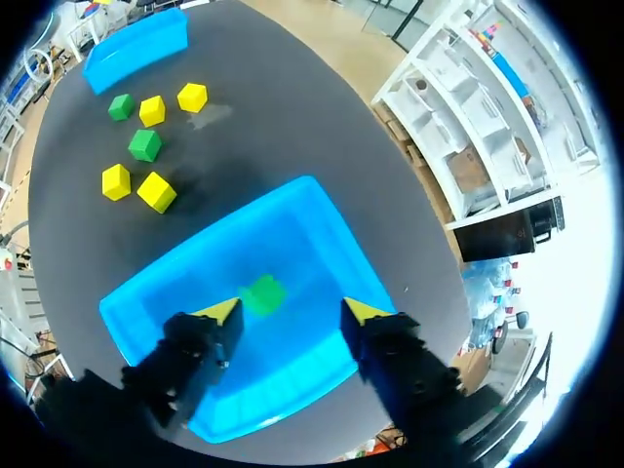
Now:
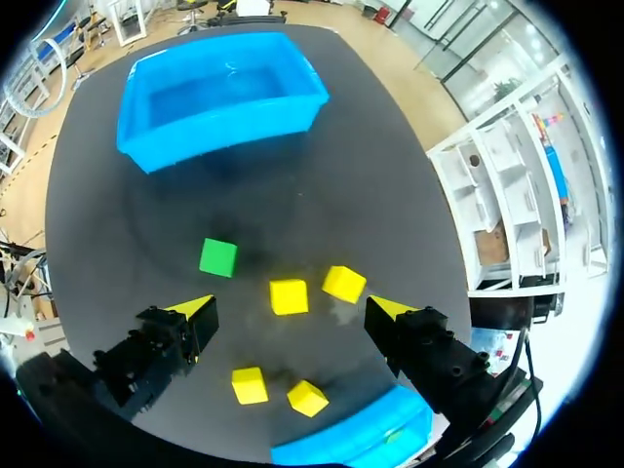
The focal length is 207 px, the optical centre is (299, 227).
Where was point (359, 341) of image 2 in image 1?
[213, 137]
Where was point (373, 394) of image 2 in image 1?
[243, 201]
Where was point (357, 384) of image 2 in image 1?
[216, 182]
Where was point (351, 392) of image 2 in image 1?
[211, 192]
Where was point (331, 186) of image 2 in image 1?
[200, 64]
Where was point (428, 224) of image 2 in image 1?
[290, 67]
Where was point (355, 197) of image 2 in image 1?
[217, 64]
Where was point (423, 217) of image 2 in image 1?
[284, 64]
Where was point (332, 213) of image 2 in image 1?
[198, 73]
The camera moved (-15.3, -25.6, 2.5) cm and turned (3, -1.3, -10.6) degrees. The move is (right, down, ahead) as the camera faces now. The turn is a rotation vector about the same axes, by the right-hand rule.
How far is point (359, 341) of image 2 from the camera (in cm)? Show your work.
Same point in image 1: (213, 137)
Lens distortion: too large to triangulate
Estimated depth ≈ 21.1 cm
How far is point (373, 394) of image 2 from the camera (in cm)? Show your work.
Same point in image 1: (243, 201)
Lens distortion: too large to triangulate
Estimated depth ≈ 19.9 cm
